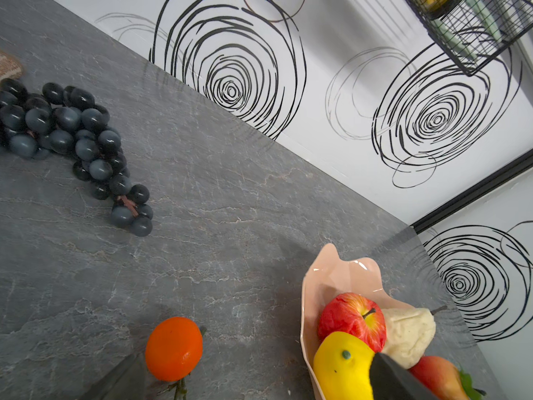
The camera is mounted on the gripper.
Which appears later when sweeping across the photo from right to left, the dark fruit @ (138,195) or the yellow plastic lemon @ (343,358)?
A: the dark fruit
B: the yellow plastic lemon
A
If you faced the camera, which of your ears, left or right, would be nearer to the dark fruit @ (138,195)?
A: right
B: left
A
